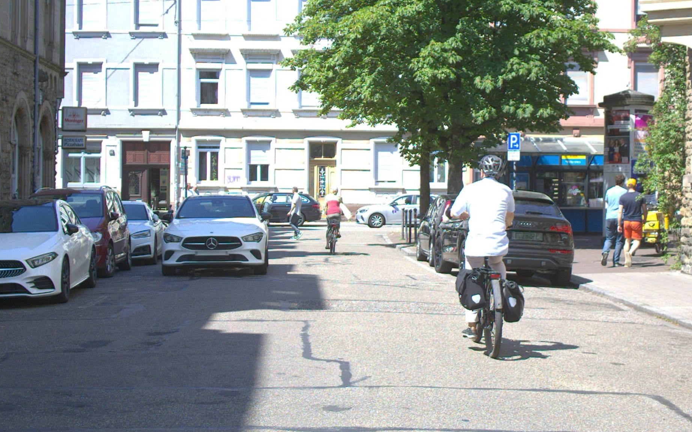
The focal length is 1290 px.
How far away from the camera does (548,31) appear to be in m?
30.6

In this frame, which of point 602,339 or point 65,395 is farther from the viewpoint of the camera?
point 602,339

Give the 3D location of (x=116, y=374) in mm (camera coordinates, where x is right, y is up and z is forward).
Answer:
(-1879, -1291, 10547)

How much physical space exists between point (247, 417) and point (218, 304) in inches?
312

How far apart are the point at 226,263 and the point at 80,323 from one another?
24.3 feet

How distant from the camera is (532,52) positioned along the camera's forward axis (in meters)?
31.6

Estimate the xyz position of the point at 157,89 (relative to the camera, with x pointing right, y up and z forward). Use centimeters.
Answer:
(-887, 593, 6039)

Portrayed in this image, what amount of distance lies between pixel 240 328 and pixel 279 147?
47.2 metres

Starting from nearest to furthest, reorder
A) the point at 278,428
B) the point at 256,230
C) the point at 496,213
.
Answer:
the point at 278,428, the point at 496,213, the point at 256,230

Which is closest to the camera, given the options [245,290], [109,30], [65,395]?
[65,395]

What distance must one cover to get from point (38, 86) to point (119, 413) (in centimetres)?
2924

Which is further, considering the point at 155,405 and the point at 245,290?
the point at 245,290

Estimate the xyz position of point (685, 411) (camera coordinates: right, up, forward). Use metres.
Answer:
(2.41, -1.38, 9.15)

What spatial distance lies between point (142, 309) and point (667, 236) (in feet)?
52.5

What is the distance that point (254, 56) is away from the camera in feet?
198

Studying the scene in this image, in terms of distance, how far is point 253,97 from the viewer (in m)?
60.4

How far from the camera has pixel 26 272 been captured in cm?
1665

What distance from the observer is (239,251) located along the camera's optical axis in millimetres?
21587

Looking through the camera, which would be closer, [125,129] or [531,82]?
[531,82]

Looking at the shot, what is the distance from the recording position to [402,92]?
3772 cm

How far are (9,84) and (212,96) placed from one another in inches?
1081

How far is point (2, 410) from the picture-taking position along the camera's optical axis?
29.1ft

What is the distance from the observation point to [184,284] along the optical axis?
1984cm
